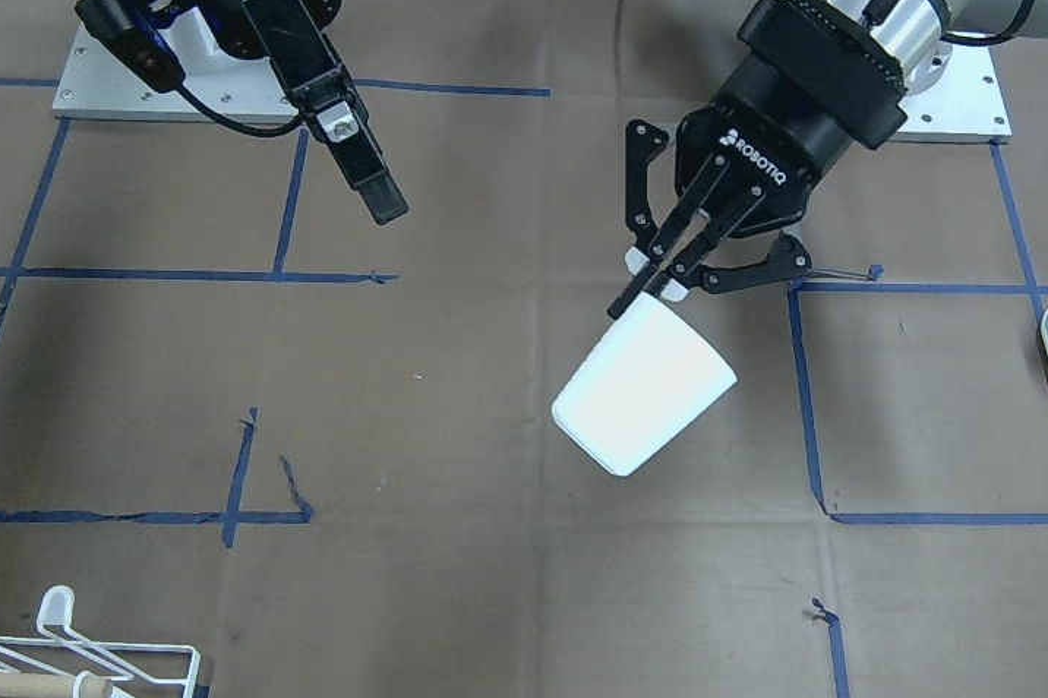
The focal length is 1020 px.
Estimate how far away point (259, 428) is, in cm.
88.3
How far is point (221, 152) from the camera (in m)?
1.033
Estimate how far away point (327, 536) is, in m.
0.836
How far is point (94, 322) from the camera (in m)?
0.930
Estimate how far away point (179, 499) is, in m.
0.846
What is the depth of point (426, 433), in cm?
88.9
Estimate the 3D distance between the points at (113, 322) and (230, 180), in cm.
18.1
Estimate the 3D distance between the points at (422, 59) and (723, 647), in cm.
69.6
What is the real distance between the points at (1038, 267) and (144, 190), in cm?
88.3
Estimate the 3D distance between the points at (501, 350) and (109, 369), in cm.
34.6
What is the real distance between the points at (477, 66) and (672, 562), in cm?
58.9
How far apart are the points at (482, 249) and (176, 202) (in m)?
0.304
